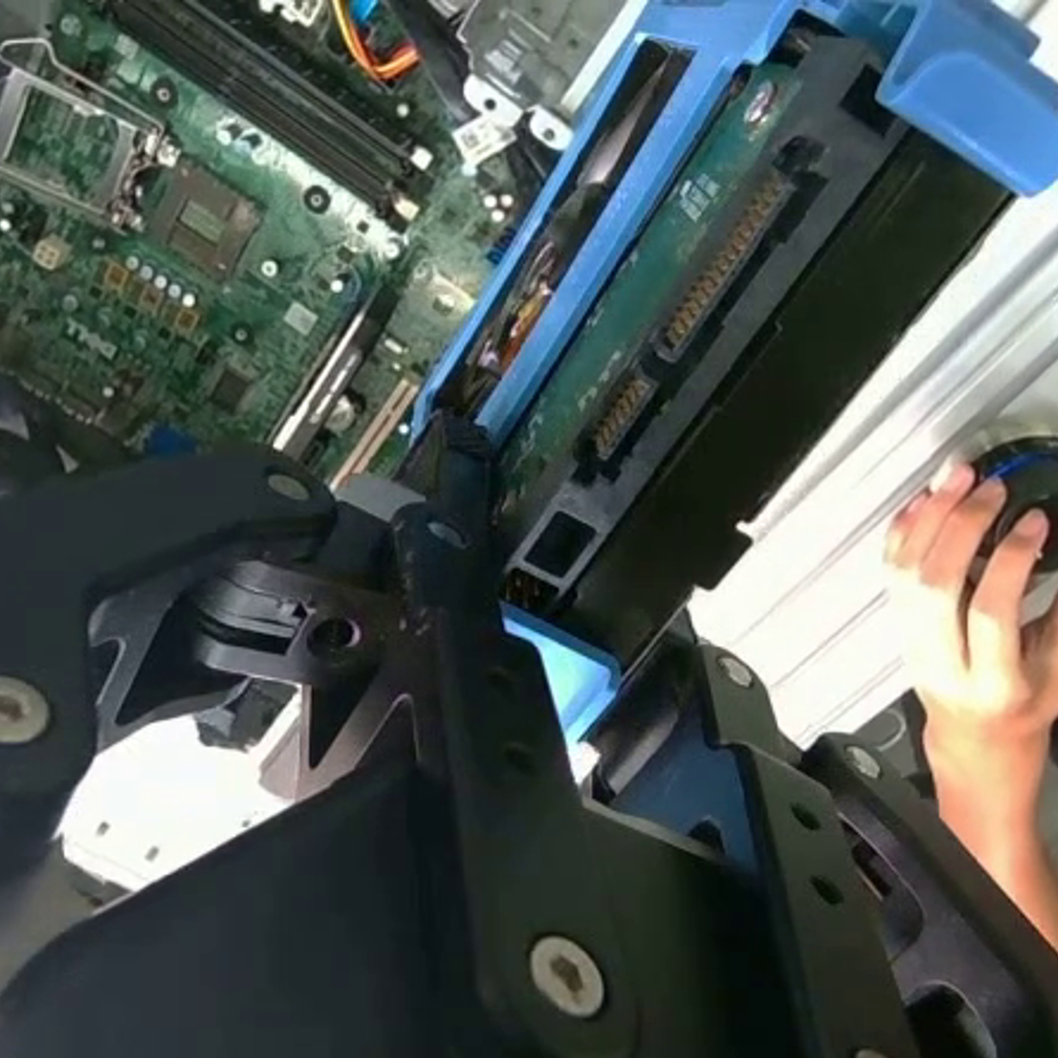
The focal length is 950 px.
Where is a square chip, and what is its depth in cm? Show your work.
Pixel: (200, 219)
Edges: (165, 195), (243, 245)
Size in pixels = √((243 - 165)² + (245 - 195)²) = 93 px
Actual size ≈ 3.9 cm
Distance = focal length · actual size / size in pixels = 950 · 3.9 / 93 = 39.8 cm
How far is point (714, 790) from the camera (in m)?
0.10
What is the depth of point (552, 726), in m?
0.09
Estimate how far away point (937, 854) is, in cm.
10.5
